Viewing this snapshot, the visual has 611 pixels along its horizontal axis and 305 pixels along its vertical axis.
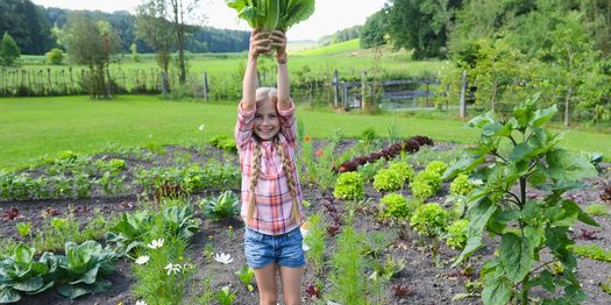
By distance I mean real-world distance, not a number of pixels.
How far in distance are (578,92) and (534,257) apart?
1500cm

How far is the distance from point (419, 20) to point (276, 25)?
47696 millimetres

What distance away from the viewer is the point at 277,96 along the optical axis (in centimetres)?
287

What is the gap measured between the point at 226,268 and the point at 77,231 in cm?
179

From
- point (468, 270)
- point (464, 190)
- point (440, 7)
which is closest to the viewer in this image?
point (468, 270)

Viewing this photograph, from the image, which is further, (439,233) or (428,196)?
(428,196)

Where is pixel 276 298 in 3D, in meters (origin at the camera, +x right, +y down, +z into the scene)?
(-0.18, 0.91, 2.95)

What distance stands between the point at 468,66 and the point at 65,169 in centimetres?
1518

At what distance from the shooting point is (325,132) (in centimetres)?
1353

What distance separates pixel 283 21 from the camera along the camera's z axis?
272 centimetres

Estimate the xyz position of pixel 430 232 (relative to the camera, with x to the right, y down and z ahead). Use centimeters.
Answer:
(124, 79, 469)

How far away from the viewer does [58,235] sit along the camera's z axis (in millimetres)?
4995

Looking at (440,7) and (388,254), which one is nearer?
(388,254)

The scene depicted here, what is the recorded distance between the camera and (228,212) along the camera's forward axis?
17.6 ft

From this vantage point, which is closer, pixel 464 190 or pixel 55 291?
pixel 55 291

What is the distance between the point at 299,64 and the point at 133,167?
45151 millimetres

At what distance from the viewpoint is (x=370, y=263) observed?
4045 millimetres

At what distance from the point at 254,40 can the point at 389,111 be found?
57.7 ft

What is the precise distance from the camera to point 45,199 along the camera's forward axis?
656 centimetres

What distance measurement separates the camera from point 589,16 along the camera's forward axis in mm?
24376

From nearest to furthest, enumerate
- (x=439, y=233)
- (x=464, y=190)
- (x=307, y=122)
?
(x=439, y=233)
(x=464, y=190)
(x=307, y=122)

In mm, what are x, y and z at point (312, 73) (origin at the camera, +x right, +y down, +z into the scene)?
(429, -4819, 29126)

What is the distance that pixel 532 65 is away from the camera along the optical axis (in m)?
16.6
